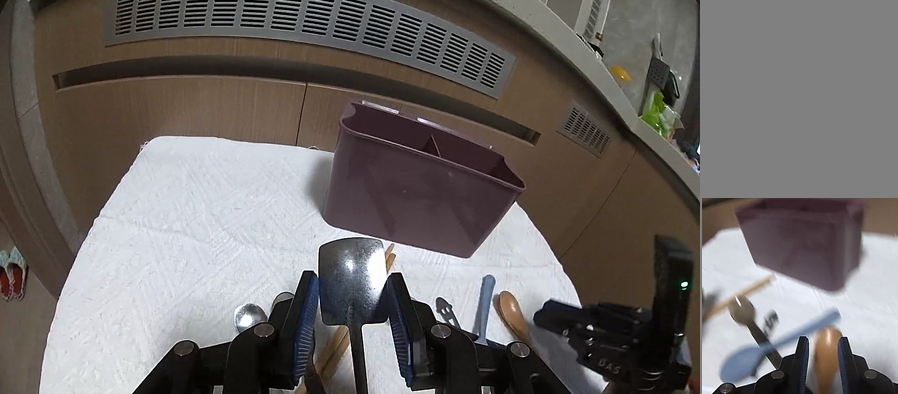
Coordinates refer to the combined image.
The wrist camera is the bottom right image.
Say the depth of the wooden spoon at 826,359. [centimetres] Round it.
I'd say 15 centimetres.
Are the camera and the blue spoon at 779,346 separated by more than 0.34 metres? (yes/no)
No
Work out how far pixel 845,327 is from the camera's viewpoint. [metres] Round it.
That's 0.18 metres.
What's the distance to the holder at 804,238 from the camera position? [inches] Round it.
7 inches from the camera.
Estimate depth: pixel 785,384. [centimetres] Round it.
8 centimetres, roughly.
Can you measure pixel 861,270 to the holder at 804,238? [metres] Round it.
Somewhere around 0.11 metres.
